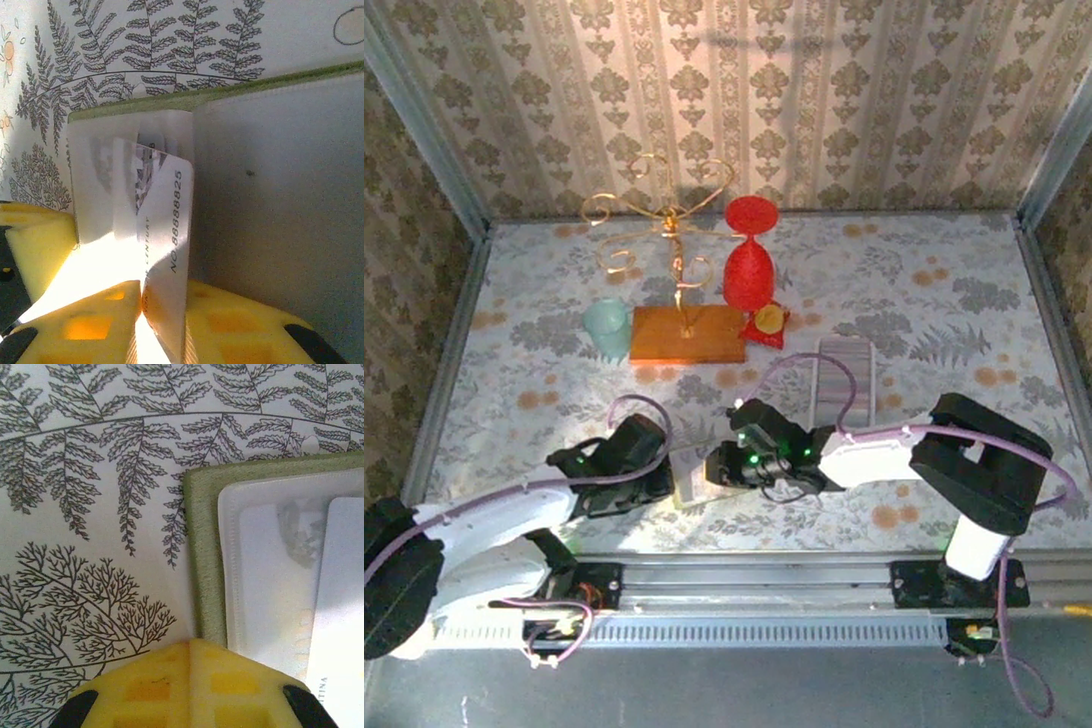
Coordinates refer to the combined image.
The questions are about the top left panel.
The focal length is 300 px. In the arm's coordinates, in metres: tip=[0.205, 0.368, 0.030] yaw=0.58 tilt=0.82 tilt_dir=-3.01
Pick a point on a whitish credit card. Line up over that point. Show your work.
Whitish credit card: at (167, 227)
Spot straight below the gripper: (159, 294)
Offset right in the picture ≈ 0.011 m
Offset up in the picture ≈ 0.025 m
Picture right, in the arm's axes = (cos(yaw), sin(yaw)) = (cos(0.58), sin(0.58)) = (0.836, 0.548)
Picture up, in the arm's axes = (-sin(yaw), cos(yaw)) = (-0.548, 0.836)
Move = offset right * picture right + offset up * picture up = 0.011 * (0.836, 0.548) + 0.025 * (-0.548, 0.836) = (-0.005, 0.027) m
Goal = tip + move = (0.205, 0.368) + (-0.005, 0.027) = (0.200, 0.395) m
Length of the move = sqrt((-0.005)^2 + 0.027^2) = 0.027 m
Lined up already (within 0.02 m)? 0.027 >= 0.02, so no
